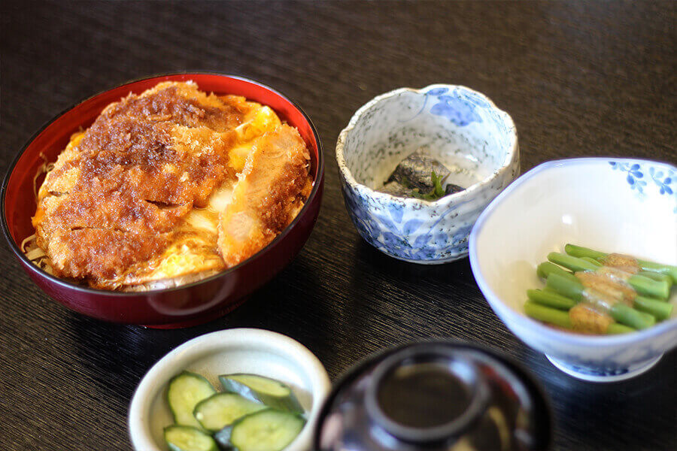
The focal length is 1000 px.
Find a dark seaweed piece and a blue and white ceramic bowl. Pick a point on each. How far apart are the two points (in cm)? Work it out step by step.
Dark seaweed piece: pixel (418, 171), depth ≈ 52.0 cm
Blue and white ceramic bowl: pixel (449, 143), depth ≈ 55.0 cm
Offset across the image ≈ 2.6 cm
Depth offset = 55.0 − 52.0 = 3.0 cm
Total distance = √(offset across the image² + depth offset²) = √(2.6² + 3.0²) = 4.0 cm
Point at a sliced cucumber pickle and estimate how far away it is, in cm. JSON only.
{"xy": [262, 391], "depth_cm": 41.5}
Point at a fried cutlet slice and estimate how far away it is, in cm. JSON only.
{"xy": [265, 194], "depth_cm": 46.8}
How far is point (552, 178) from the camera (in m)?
0.473
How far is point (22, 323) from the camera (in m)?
0.501
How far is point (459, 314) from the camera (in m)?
0.474
